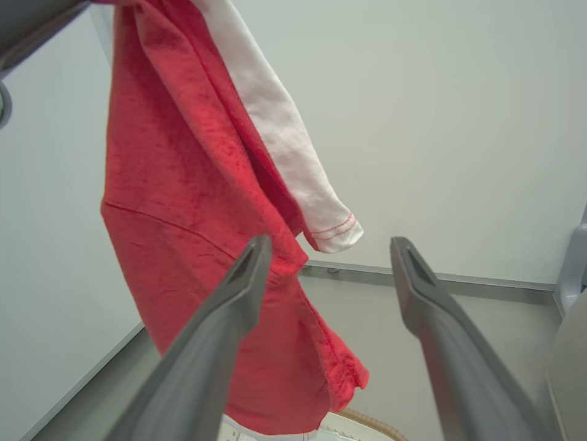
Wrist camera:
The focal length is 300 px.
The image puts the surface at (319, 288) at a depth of 90.5 centimetres.
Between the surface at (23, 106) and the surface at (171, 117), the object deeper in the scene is the surface at (23, 106).
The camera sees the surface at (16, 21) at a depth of 11.8 centimetres.
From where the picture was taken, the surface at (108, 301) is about 69.4 centimetres away.
